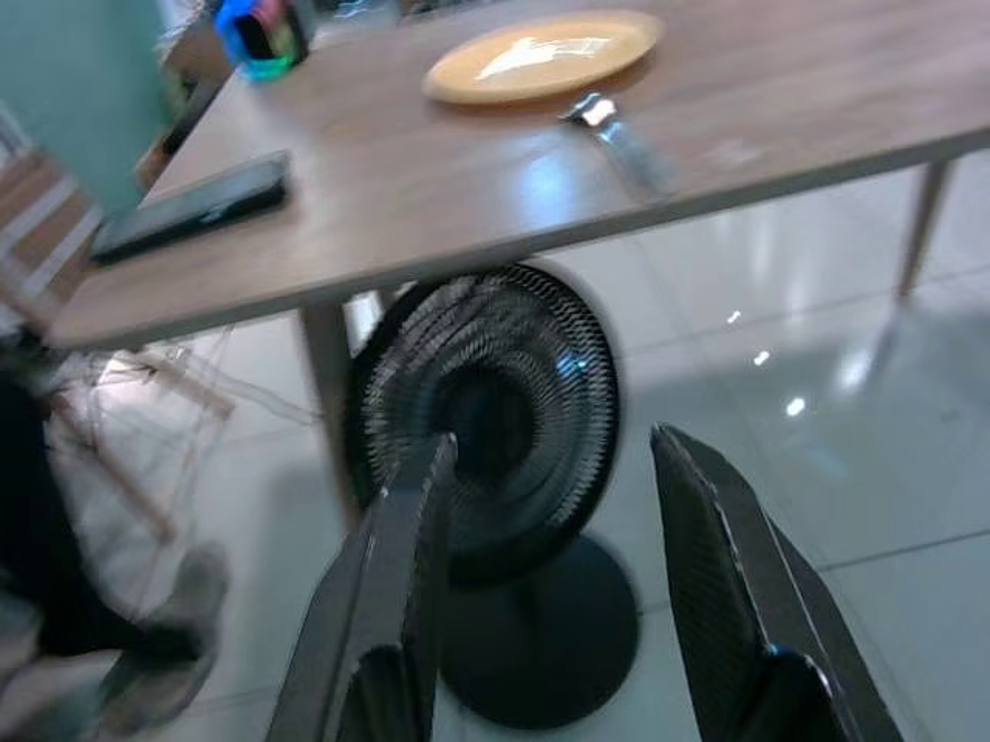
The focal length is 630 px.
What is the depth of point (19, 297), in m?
0.891
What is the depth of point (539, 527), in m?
0.622
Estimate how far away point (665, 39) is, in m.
0.546
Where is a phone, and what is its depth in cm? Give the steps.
Location: (249, 189)
Endpoints: (93, 247), (286, 175)
Size in pixels = sqrt((286 - 93)^2 + (247 - 175)^2) = 206 px
True size: about 15.3 cm
Distance from the camera = focal length * true size / size in pixels = 630 * 15.3 / 206 = 46.8 cm
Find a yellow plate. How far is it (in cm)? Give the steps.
Location: (554, 54)
Endpoints: (424, 84), (661, 31)
Size in pixels = sqrt((661 - 424)^2 + (84 - 31)^2) = 243 px
True size: about 22.5 cm
Distance from the camera = focal length * true size / size in pixels = 630 * 22.5 / 243 = 58.3 cm
